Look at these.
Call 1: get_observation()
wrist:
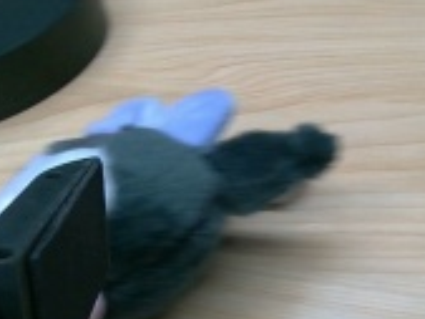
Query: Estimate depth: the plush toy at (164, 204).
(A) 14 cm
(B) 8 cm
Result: A
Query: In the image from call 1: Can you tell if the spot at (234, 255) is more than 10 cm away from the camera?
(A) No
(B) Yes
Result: B
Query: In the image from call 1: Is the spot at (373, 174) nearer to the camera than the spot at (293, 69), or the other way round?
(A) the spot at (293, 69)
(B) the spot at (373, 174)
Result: B
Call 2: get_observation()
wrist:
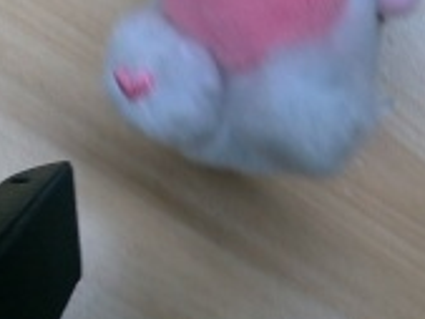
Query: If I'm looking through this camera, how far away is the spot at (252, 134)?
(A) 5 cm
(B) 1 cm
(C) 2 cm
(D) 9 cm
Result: D
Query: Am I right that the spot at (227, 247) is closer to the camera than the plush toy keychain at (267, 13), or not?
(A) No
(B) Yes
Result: A
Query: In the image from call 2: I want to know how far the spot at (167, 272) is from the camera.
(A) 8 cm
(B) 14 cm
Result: B
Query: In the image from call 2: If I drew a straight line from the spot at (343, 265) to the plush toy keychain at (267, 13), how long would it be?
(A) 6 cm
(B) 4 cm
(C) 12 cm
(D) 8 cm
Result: D
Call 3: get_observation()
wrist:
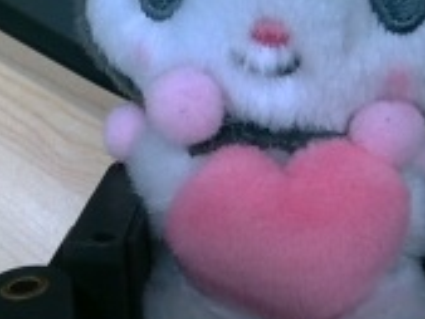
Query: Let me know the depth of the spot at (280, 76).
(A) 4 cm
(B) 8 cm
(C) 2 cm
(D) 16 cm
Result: B
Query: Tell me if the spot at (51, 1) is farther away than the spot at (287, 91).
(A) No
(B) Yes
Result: B
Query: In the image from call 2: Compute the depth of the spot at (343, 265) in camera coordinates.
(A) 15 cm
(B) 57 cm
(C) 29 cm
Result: A
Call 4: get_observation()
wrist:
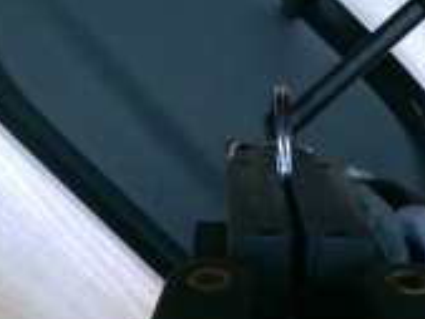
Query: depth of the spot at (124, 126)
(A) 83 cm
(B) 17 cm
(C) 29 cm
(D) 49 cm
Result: C
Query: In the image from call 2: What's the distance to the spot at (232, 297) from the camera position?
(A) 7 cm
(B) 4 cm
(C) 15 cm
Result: C
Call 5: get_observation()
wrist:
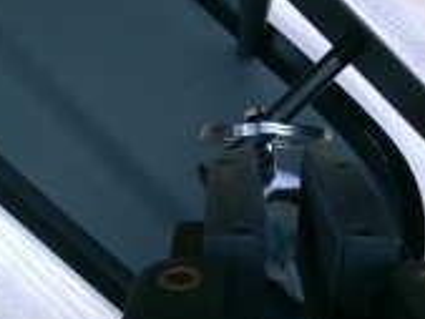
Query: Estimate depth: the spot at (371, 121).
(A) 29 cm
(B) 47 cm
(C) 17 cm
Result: A
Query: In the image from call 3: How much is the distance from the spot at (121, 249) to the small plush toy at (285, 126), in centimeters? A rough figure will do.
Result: 3 cm
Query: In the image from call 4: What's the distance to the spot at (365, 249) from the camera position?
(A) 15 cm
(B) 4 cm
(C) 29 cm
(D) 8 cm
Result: D
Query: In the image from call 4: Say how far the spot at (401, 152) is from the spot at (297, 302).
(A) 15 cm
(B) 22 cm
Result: B
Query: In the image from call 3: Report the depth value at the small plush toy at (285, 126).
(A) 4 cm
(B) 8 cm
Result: B
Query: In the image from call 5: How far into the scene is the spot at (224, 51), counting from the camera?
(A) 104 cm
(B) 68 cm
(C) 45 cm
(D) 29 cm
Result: D
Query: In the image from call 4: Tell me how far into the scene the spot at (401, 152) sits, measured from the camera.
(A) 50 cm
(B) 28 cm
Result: B
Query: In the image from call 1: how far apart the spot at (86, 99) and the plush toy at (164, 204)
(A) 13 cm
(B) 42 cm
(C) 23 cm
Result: A
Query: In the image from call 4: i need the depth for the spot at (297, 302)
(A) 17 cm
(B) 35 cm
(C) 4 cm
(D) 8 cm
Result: D
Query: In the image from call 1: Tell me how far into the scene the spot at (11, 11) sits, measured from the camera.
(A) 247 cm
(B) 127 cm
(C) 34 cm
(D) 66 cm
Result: C
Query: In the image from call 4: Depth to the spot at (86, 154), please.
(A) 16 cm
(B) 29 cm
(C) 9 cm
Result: B
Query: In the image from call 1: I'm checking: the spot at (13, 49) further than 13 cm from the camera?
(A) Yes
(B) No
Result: A
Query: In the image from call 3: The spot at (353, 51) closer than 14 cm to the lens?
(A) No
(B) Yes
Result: B
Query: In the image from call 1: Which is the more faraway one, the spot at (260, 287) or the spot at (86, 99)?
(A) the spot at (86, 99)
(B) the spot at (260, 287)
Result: A
